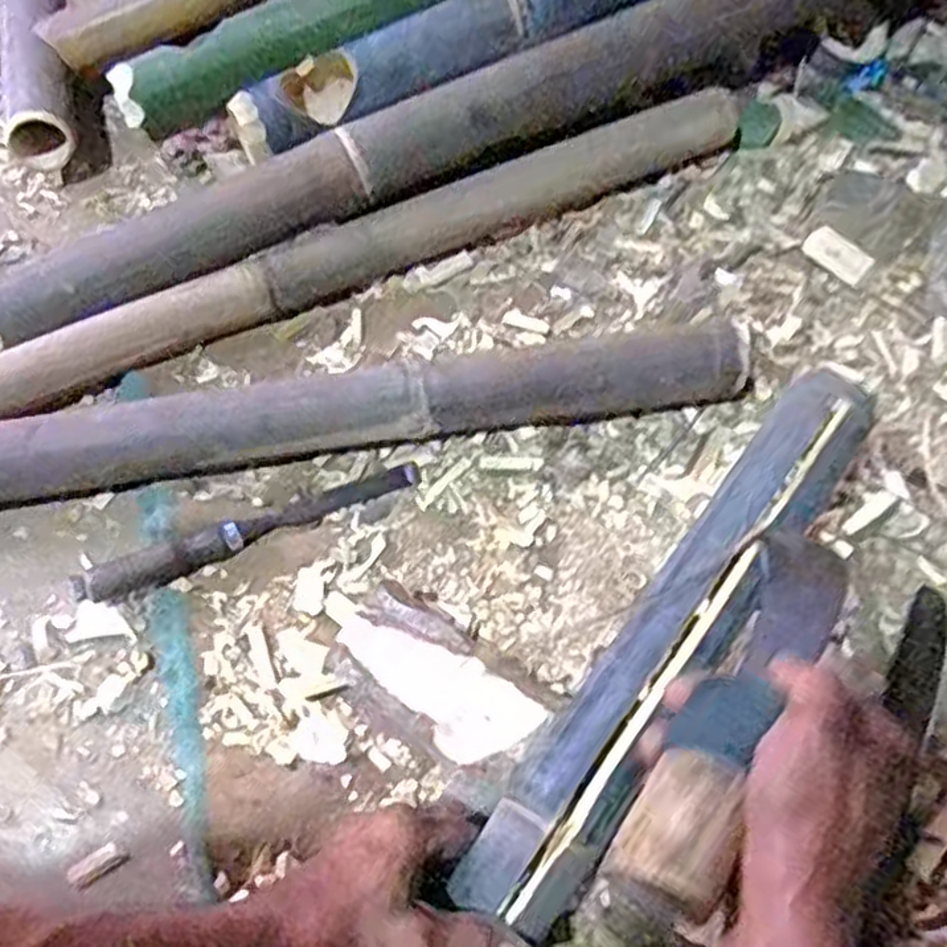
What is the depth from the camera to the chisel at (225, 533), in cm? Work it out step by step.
Opposite edges: (76, 596), (416, 467)
Physical span parallel to the image plane: about 26.1 cm
Apparent span = sqrt((416 - 76)^2 + (596 - 467)^2) = 364 px
Focal length: about 900 px
Distance from the camera = focal length * physical span / apparent span = 900 * 26.1 / 364 = 64.5 cm
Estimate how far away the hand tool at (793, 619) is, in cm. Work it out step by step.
Opposite edges: (813, 540), (646, 895)
Physical span parallel to the image plane: about 18.6 cm
Apparent span = sqrt((813 - 646)^2 + (895 - 540)^2) = 392 px
Distance from the camera = focal length * physical span / apparent span = 900 * 18.6 / 392 = 42.7 cm
